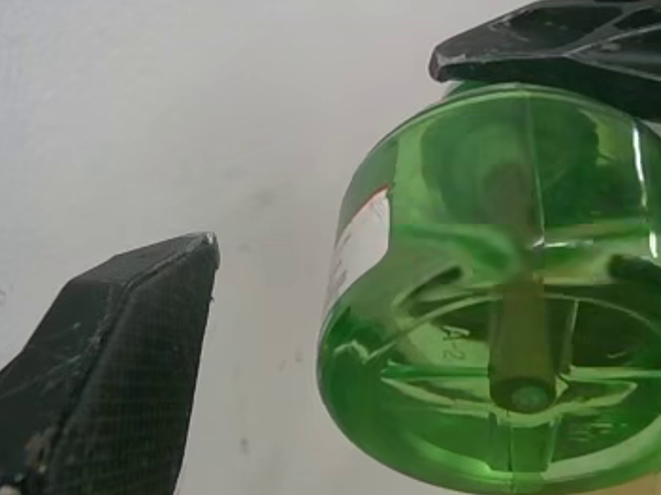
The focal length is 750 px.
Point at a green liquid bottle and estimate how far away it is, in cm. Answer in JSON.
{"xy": [532, 335], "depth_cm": 9.2}
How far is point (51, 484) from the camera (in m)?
0.059
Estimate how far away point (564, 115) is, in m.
0.099
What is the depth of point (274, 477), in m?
0.258
